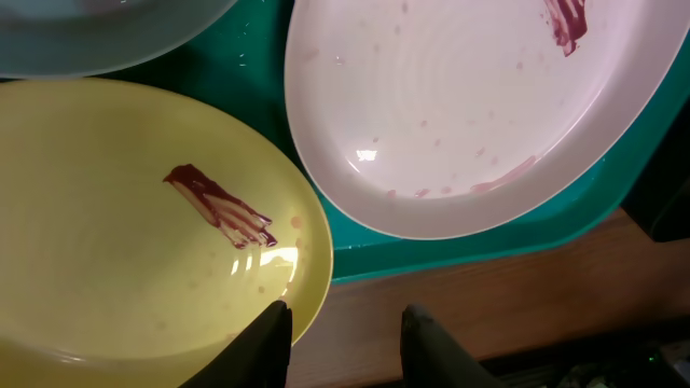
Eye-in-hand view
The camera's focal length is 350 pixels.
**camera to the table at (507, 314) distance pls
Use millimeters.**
333 mm.

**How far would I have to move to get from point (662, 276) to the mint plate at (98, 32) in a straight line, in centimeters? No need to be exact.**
50 cm.

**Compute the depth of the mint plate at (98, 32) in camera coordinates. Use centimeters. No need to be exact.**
12 cm.

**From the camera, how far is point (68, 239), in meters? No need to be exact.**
0.16 m.

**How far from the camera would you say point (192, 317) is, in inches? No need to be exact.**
8 in.

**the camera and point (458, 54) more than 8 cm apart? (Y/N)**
Y.

